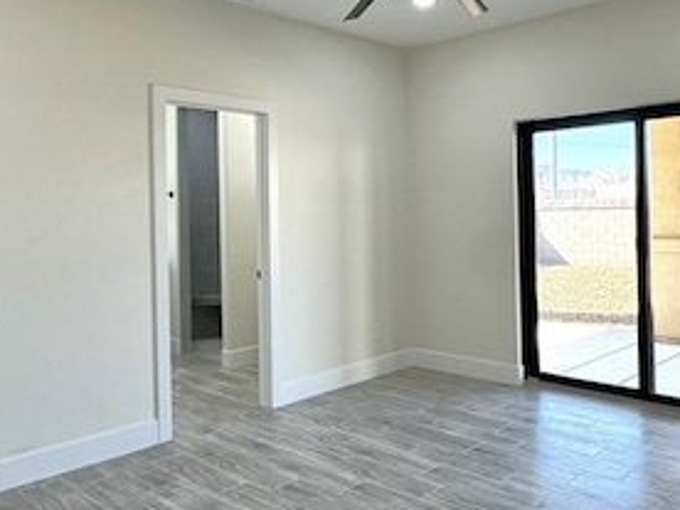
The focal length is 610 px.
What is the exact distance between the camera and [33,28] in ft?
10.7

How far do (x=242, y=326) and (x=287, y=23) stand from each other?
284 cm

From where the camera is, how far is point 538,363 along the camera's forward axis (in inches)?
195

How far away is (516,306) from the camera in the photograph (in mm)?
4865

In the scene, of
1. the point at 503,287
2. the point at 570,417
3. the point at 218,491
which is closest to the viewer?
the point at 218,491

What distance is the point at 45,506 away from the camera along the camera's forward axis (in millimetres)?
3101

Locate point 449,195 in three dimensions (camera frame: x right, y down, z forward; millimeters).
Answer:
(959, -545, 5231)

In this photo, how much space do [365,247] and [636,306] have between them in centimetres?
214

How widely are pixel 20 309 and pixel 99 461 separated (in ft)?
3.22

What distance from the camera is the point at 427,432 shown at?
3.92 meters

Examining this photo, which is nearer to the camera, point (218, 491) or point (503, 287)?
point (218, 491)

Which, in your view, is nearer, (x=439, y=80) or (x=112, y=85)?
(x=112, y=85)

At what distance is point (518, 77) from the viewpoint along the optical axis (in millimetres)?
4675

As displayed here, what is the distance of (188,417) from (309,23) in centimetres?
303

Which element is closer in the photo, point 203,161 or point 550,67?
point 550,67

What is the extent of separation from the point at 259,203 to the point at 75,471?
2066 mm

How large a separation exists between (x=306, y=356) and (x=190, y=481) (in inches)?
62.5

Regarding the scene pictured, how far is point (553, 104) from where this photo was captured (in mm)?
4508

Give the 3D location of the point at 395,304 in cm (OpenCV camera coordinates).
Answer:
(50, 40, 547)

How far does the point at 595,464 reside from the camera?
3341mm

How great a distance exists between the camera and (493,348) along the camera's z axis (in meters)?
5.03

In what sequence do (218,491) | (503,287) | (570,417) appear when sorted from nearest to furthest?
(218,491)
(570,417)
(503,287)

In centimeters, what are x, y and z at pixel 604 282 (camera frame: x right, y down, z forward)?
(205, 18, 468)
